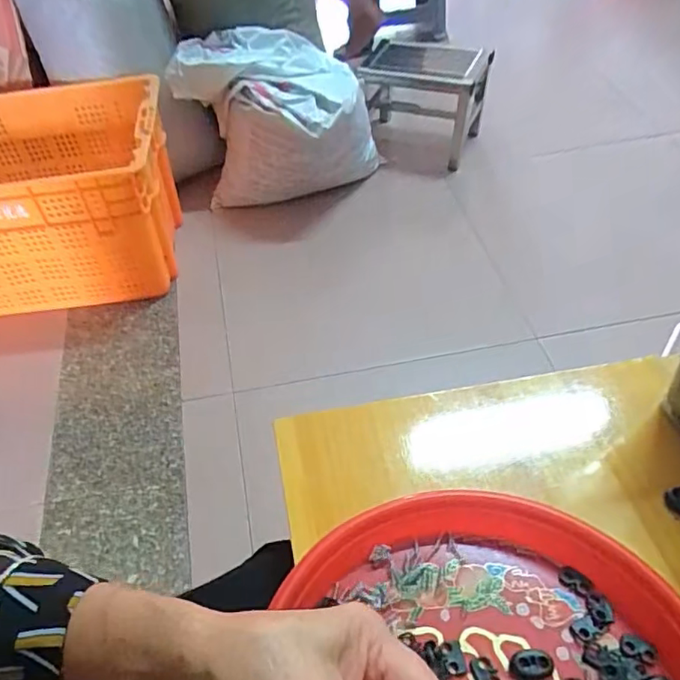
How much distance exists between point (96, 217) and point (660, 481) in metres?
1.027

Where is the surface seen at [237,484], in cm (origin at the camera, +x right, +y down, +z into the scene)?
(-19.3, 27.1, 100.3)

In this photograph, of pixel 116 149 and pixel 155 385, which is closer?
pixel 155 385

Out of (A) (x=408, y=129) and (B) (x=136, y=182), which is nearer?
(B) (x=136, y=182)

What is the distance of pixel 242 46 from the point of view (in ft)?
4.593

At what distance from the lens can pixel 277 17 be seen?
4.918 ft

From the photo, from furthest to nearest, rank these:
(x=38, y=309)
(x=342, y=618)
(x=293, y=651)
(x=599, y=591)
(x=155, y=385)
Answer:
(x=38, y=309) → (x=155, y=385) → (x=599, y=591) → (x=342, y=618) → (x=293, y=651)

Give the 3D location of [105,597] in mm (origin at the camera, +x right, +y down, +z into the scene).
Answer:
(-115, 126, 252)

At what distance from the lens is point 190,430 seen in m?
1.059

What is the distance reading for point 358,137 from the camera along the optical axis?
142.2 centimetres

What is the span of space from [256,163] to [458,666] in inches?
51.15

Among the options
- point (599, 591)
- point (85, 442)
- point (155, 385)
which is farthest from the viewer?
point (155, 385)

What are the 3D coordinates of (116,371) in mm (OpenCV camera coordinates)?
(-467, 69, 1133)

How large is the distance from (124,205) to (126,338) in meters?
0.292

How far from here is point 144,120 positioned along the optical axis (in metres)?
1.152

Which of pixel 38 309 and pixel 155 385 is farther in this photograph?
pixel 38 309

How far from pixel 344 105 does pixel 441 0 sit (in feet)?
4.199

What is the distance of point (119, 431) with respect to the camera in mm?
1026

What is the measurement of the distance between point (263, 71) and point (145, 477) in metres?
0.953

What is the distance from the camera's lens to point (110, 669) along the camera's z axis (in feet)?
0.767

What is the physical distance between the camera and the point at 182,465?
38.16 inches

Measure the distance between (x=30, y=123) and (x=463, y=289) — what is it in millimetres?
1357

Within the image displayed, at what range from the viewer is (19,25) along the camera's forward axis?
1245 mm
